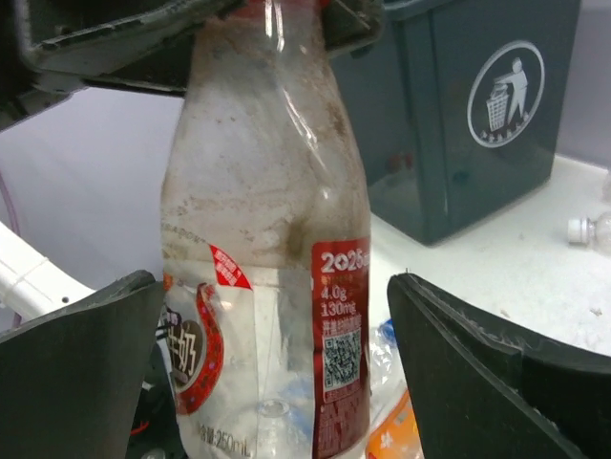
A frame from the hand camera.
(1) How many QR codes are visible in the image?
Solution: One QR code.
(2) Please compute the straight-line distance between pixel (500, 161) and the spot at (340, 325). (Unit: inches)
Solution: Approx. 22.5 inches
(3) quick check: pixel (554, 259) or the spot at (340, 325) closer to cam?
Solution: The spot at (340, 325)
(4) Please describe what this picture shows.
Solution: The picture shows a clear bottle with a red and white label held close to the camera by a dark gripper, with a dark bin bearing a white litter-disposal symbol and other plastic bottles on a white surface behind it.
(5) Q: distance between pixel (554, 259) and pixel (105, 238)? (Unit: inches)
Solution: Approx. 26.5 inches
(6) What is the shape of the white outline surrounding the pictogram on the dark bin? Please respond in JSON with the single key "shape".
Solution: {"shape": "circle"}
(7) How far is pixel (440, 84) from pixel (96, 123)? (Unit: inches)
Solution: Approx. 18.9 inches
